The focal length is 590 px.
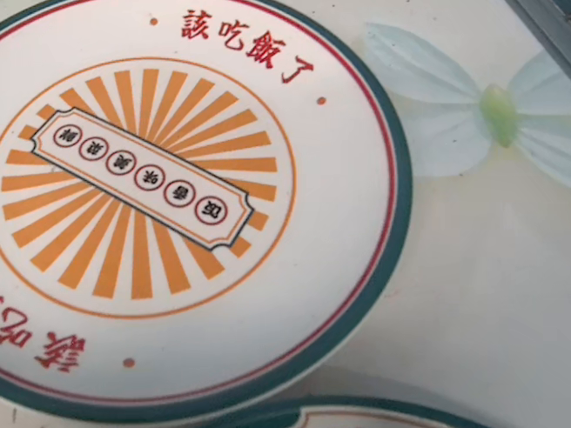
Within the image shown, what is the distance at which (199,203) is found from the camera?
0.696 feet

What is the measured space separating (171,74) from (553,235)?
0.15 metres

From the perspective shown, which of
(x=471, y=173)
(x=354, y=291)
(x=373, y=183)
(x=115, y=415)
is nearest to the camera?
(x=115, y=415)

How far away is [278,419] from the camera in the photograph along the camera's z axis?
16.0 cm

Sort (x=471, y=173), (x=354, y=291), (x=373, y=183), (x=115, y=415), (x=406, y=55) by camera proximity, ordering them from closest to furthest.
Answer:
(x=115, y=415) < (x=354, y=291) < (x=373, y=183) < (x=471, y=173) < (x=406, y=55)

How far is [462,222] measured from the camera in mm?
224

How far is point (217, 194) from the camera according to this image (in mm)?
215

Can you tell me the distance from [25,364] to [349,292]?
9.7 centimetres

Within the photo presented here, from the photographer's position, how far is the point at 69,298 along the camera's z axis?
183 millimetres

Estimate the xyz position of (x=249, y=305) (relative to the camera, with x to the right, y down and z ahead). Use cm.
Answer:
(-1.3, 2.7, 19.0)

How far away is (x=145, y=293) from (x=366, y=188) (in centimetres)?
8.2

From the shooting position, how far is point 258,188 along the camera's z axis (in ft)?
0.72

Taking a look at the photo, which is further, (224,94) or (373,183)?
(224,94)

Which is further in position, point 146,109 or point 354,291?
point 146,109

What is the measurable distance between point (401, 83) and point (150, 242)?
128 mm

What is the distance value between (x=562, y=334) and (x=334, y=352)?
0.08 m

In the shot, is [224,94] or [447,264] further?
[224,94]

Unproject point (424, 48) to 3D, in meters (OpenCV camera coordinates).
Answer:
(0.059, -0.070, 0.274)

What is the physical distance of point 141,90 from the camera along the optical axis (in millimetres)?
238

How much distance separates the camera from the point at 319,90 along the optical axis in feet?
0.78

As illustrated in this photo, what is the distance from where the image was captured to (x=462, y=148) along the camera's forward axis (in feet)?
0.80

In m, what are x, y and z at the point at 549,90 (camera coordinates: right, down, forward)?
(0.105, -0.049, 0.266)

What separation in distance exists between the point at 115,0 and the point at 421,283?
16.8 centimetres
